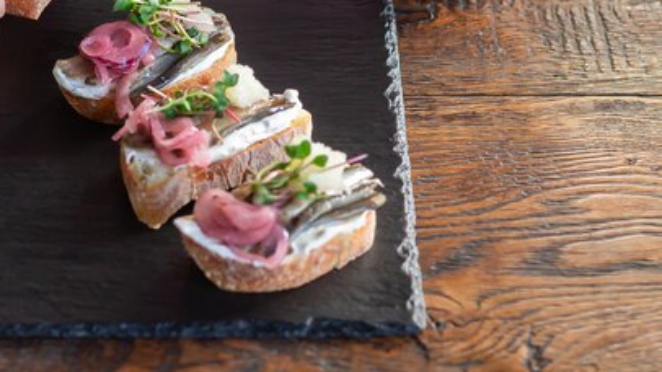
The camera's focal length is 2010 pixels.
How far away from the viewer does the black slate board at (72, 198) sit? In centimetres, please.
85.4
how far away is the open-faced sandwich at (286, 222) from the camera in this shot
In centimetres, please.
80.7
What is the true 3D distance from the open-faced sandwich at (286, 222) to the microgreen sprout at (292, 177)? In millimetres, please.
19
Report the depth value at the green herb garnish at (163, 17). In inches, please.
35.7
